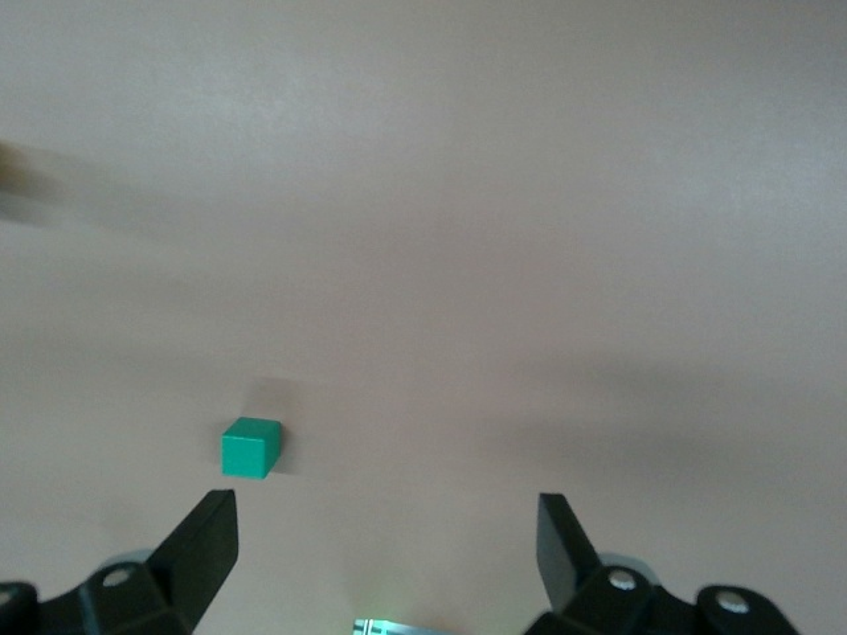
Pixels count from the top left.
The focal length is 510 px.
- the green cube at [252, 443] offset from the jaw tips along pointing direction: 37.9 cm
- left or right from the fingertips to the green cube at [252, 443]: left
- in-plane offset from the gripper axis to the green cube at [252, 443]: left by 17.5 cm and down by 11.9 cm
